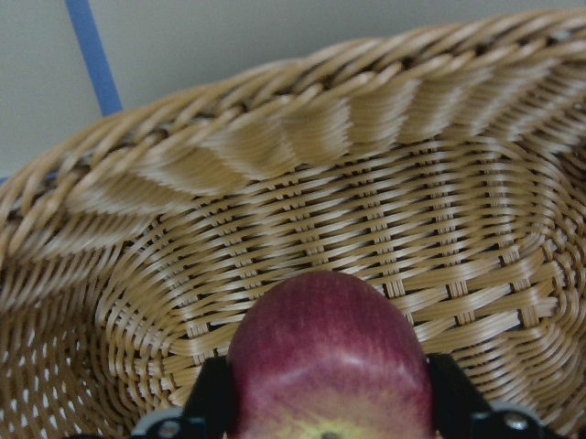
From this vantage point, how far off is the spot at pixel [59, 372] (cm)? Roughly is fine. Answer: 20 cm
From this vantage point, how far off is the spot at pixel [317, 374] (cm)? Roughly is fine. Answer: 13 cm
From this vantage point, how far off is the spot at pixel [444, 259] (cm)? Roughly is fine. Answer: 21 cm
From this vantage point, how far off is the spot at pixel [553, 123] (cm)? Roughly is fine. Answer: 19 cm
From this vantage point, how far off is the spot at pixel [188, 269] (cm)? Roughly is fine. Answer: 21 cm
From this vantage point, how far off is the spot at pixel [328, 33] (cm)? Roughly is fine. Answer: 20 cm
